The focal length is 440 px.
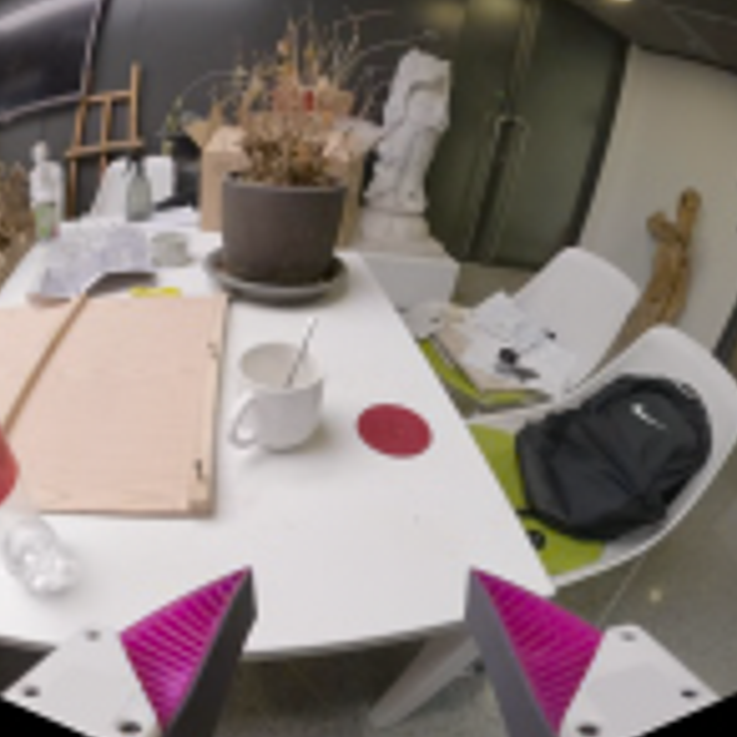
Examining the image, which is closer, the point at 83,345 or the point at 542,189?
the point at 83,345

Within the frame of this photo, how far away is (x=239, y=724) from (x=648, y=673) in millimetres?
1173

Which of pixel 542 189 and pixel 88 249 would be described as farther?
pixel 542 189

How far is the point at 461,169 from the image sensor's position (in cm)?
310.4

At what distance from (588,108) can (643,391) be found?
3.392 meters

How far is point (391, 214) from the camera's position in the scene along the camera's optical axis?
94.82 inches

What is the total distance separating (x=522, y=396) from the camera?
3.627 feet

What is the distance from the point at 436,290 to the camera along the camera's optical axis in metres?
2.538

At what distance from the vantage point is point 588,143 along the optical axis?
10.402 feet

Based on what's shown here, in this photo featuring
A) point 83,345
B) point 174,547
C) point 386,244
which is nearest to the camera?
point 174,547

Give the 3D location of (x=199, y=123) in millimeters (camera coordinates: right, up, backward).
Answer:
(-415, 623, -918)

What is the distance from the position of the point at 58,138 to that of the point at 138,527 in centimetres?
277.9

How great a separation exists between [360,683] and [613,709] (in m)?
1.195

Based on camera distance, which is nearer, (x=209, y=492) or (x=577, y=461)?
(x=209, y=492)

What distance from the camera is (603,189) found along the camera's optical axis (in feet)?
11.226

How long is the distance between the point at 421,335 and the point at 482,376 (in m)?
0.282

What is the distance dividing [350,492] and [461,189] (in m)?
3.262

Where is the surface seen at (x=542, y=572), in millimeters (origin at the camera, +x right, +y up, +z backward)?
(170, -194, -370)

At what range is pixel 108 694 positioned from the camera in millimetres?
58

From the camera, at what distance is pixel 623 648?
0.076 metres

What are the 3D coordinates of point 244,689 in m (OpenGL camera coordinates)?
(-0.328, -0.829, -0.894)

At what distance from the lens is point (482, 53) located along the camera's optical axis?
8.336ft

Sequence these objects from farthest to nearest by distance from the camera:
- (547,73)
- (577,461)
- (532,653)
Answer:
(547,73) > (577,461) > (532,653)
